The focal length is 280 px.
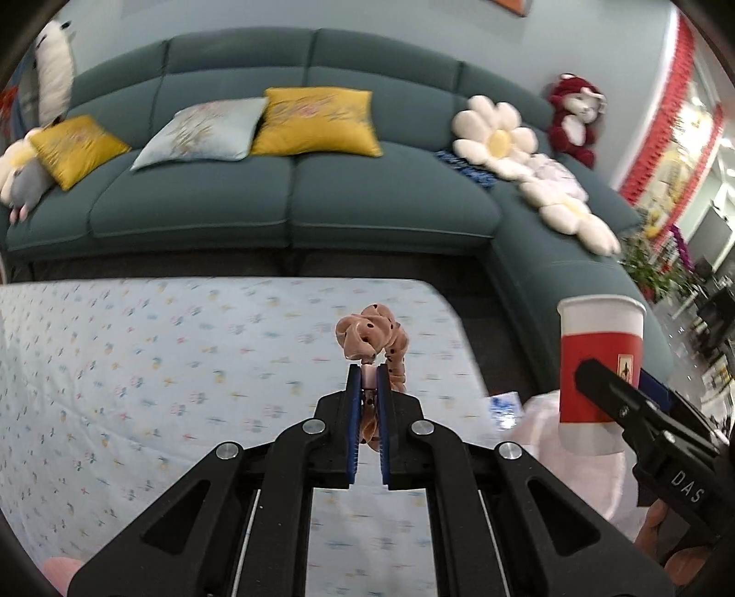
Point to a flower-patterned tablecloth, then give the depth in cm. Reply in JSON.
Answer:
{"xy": [161, 367], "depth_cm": 29.0}

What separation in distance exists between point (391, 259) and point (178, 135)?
0.957 m

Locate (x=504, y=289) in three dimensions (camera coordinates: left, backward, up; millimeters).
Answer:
(-455, -873, 31)

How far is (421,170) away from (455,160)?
0.242 metres

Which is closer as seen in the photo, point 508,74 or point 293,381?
point 293,381

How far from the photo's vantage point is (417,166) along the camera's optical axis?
0.905 meters

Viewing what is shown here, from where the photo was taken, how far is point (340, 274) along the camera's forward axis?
1.062 m

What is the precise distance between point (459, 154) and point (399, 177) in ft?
1.642

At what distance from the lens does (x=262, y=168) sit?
74.2 cm

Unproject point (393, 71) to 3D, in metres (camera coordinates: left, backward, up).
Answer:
(-0.115, -0.989, 1.041)

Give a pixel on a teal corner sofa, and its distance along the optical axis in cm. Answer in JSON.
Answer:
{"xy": [284, 198], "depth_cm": 72.6}

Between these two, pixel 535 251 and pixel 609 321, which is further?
pixel 535 251

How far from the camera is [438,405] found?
341mm

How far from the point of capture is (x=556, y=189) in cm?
101.5

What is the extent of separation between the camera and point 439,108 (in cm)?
109.2

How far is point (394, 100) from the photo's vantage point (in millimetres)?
1033

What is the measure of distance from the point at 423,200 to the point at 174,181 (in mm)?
761

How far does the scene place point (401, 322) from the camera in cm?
42.2

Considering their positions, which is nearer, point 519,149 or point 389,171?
point 389,171
